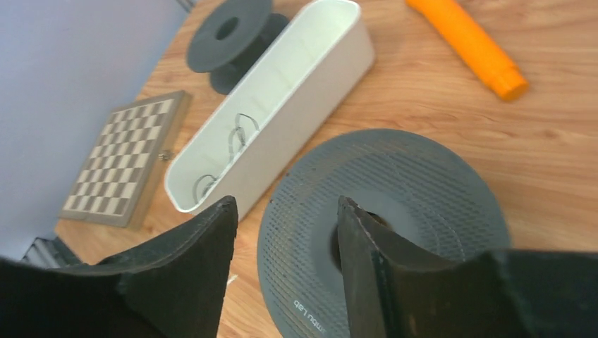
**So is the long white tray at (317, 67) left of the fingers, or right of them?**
right

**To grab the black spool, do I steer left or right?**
right

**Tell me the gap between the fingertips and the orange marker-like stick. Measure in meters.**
0.30

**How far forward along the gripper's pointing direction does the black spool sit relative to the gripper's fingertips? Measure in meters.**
0.05

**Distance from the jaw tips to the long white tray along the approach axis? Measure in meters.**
0.24

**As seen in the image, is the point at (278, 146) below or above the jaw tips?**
above

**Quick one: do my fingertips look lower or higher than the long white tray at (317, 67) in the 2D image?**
lower

